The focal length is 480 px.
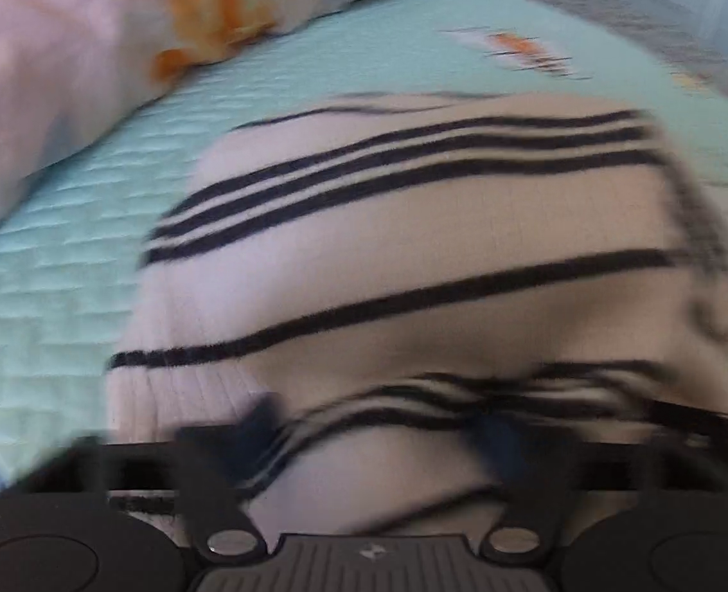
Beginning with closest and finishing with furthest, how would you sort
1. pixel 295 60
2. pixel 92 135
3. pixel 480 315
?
1. pixel 480 315
2. pixel 92 135
3. pixel 295 60

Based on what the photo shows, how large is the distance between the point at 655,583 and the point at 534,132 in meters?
0.148

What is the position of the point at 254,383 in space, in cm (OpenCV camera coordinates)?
(-3.2, 2.5, 13.6)

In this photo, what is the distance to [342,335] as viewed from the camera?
0.136m

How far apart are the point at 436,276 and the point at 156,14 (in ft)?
0.848

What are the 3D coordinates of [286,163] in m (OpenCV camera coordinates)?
(-0.028, -0.047, 0.166)

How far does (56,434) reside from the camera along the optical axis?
152 millimetres

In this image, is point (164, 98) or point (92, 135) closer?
point (92, 135)

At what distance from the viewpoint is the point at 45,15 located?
18.5cm

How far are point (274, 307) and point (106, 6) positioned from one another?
223mm

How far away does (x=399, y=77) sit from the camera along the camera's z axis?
15.16 inches

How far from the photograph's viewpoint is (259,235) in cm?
15.4

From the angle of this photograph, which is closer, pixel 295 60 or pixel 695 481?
pixel 695 481

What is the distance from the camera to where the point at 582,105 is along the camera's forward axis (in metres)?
0.164

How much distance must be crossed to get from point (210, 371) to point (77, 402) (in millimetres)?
73

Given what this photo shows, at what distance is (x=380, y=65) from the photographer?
0.396 meters

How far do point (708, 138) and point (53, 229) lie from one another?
65.8 centimetres

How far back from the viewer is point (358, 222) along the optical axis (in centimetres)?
14.4

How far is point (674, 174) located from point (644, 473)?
118 millimetres

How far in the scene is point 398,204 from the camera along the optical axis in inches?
5.71

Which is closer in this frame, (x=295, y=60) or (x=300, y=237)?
(x=300, y=237)

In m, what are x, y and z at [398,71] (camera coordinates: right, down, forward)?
(0.030, -0.198, 0.392)

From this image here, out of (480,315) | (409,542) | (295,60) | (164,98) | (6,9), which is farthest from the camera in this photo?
(295,60)
